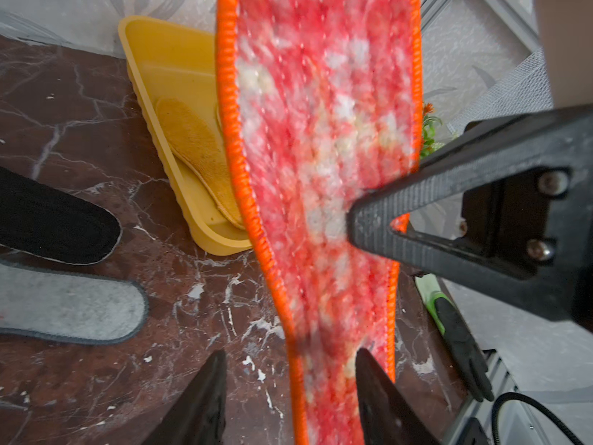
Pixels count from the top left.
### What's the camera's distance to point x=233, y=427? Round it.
Around 26 cm

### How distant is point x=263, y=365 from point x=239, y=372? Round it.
Around 3 cm

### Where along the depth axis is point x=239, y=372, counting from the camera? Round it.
Around 29 cm

